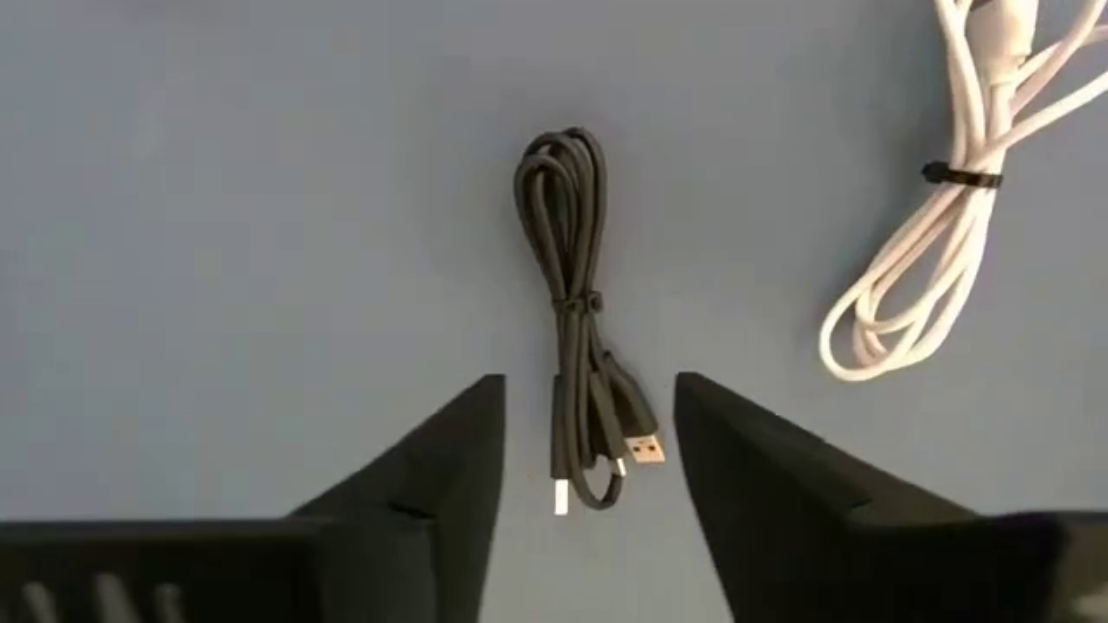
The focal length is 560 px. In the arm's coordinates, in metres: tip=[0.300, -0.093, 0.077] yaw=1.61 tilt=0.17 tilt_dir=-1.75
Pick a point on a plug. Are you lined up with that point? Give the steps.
Plug: pixel (998, 44)
Where the gripper would land: (620, 290)
Gap right in the image ≈ 0.088 m
Gap up in the image ≈ 0.070 m
Image right, in the arm's axes = (cos(yaw), sin(yaw)) = (cos(1.61), sin(1.61)) = (-0.039, 0.999)
Image up, in the arm's axes = (-sin(yaw), cos(yaw)) = (-0.999, -0.039)
Move = gap right * image right + gap up * image up = 0.088 * (-0.039, 0.999) + 0.070 * (-0.999, -0.039) = (-0.073, 0.085) m
Target = tip + move = (0.300, -0.093) + (-0.073, 0.085) = (0.227, -0.008) m
Distance to move = sqrt((-0.073)^2 + 0.085^2) = 0.112 m
Lined up (within 0.02 m)? 0.112 >= 0.02, so no
